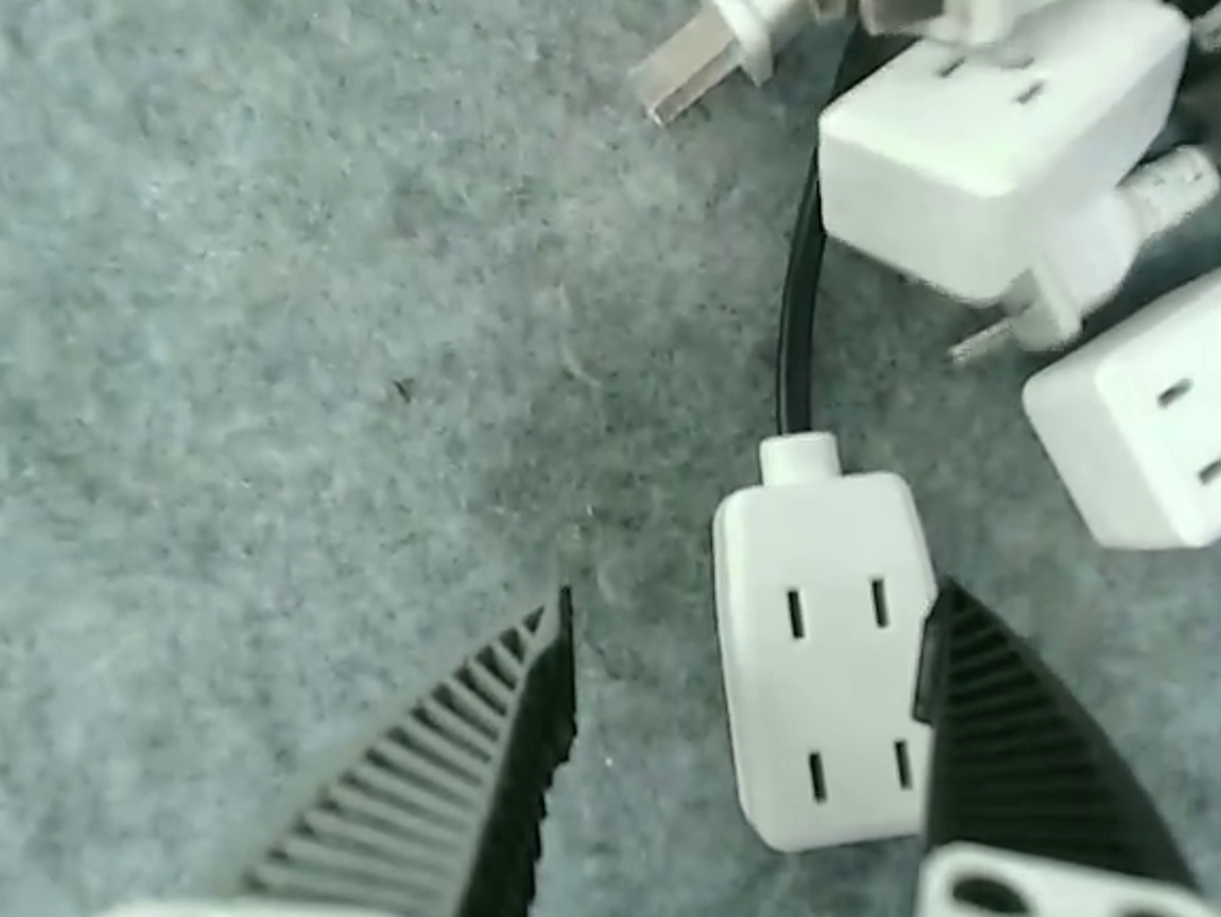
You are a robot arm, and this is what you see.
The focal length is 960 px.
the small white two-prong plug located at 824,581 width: 2.4 centimetres.
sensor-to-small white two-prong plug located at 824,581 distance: 11.6 centimetres.
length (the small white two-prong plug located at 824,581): 4.8 centimetres.
